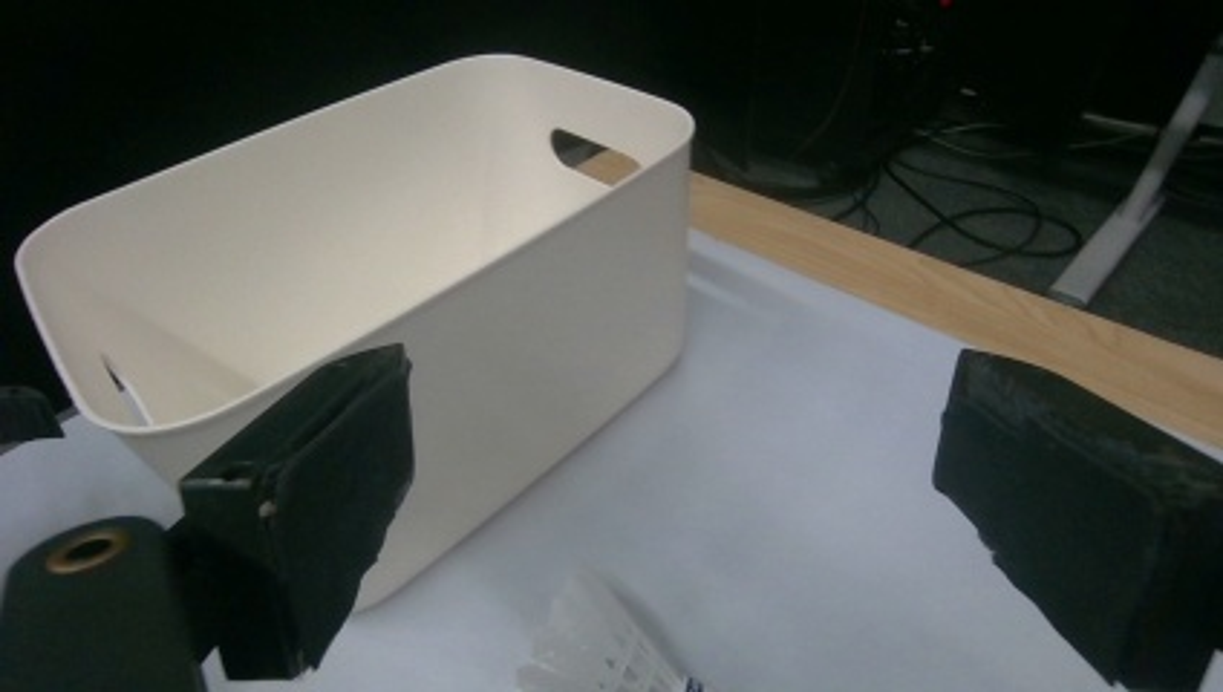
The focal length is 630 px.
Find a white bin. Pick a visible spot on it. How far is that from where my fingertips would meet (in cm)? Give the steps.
Where the fingertips would meet: pixel (660, 381), depth ≈ 11.2 cm
White bin: pixel (387, 223), depth ≈ 38.4 cm
Forward = object depth - fingertip depth = 38.4 - 11.2 = 27.2 cm
Right of the fingertips ≈ -14.5 cm
Down from the fingertips ≈ -8.1 cm
Total distance = √(forward² + right² + down²) = √(27.2² + (-14.5)² + (-8.1)²) = 31.9 cm
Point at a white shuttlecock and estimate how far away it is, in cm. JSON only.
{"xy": [595, 655], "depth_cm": 21.8}
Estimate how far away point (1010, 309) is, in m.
0.411
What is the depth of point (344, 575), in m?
0.071
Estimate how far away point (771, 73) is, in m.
1.413
